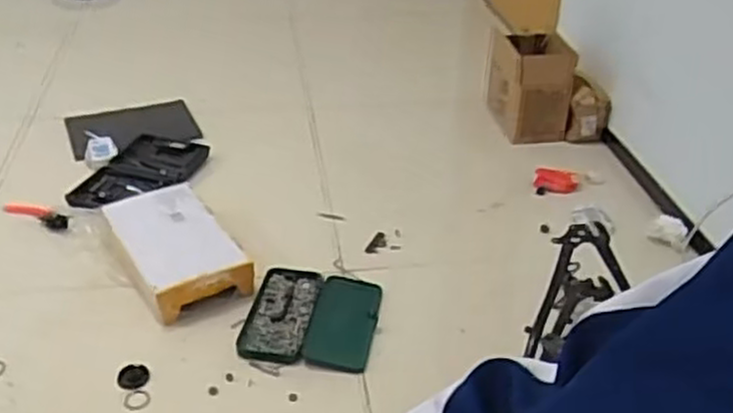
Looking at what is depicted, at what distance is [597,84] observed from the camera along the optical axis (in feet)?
6.932

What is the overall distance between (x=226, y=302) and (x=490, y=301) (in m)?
0.537

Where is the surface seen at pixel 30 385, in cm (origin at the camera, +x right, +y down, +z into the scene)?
(-59.5, 31.7, 136.0)

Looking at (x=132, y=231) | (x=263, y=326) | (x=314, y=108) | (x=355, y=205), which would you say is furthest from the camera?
(x=314, y=108)

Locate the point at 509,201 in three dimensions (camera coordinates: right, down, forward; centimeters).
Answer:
(34.6, -1.1, 186.3)

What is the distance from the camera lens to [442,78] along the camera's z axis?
2385mm

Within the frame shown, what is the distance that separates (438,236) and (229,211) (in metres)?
0.483

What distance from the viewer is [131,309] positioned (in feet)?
4.999

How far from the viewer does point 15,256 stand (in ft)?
5.452

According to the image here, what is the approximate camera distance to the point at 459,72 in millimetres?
2412

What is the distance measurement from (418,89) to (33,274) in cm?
123.0

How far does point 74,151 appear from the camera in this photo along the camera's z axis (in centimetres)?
203.2

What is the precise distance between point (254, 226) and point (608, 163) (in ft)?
2.974

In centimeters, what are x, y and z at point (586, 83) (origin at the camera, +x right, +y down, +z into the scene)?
(58.1, -32.4, 203.4)

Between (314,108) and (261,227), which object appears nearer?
(261,227)

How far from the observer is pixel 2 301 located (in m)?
1.547

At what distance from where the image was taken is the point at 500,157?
6.638 feet

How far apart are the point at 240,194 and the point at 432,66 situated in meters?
0.880

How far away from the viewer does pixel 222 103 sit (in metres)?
2.216

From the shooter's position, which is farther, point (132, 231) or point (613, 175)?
point (613, 175)

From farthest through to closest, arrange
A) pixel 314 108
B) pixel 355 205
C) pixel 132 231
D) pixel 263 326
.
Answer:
pixel 314 108, pixel 355 205, pixel 132 231, pixel 263 326

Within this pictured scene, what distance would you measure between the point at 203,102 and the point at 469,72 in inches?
32.25

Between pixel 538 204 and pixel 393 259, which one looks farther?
pixel 538 204
